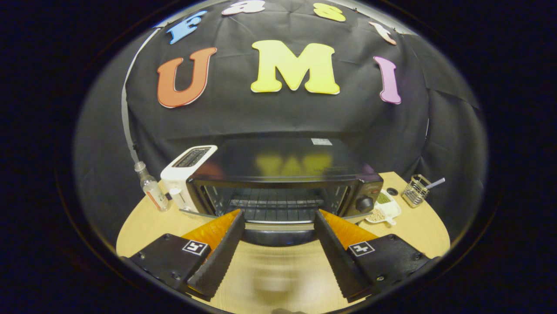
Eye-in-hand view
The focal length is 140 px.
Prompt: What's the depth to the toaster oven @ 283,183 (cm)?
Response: Somewhere near 18.9 cm.

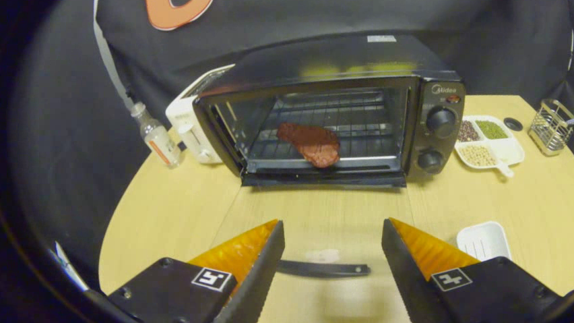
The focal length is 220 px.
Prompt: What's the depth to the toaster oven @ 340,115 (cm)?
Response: Somewhere near 40.9 cm.

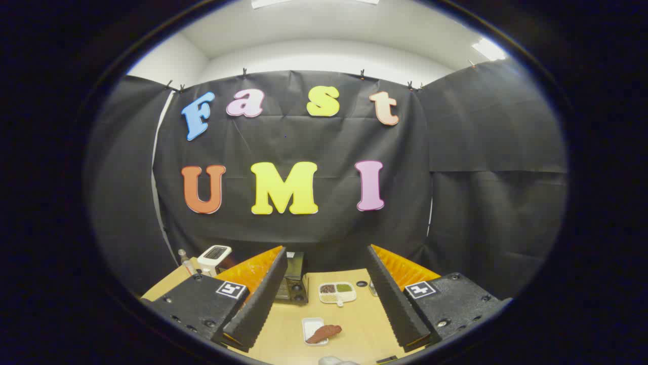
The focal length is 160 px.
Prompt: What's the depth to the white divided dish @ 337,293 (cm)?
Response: Somewhere near 55.2 cm.

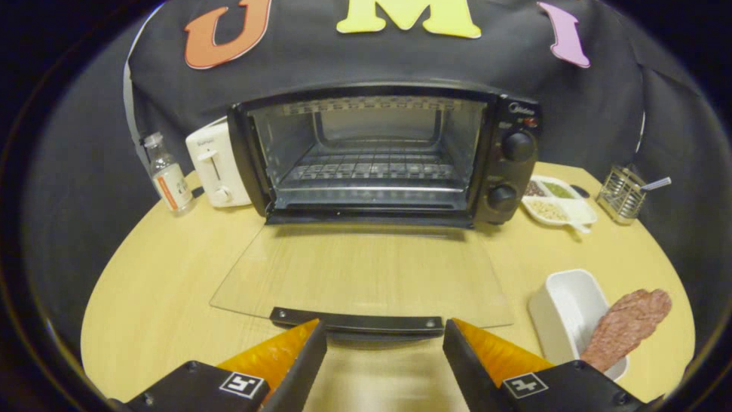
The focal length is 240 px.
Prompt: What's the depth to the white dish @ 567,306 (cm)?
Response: Somewhere near 16.3 cm.

